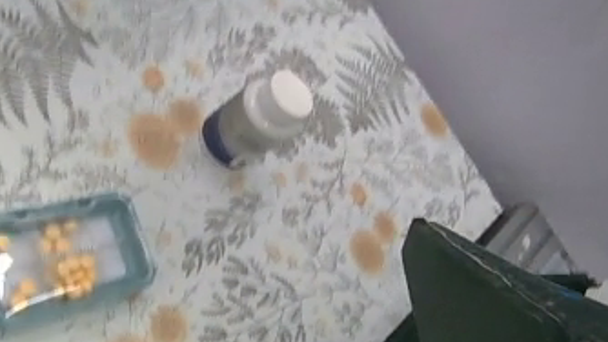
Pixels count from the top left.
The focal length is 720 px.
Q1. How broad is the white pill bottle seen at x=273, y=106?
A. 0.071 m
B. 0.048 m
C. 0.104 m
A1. B

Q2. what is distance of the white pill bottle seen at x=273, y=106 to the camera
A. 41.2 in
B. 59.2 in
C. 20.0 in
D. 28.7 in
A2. C

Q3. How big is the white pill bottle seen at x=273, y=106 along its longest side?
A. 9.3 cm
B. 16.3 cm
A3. A

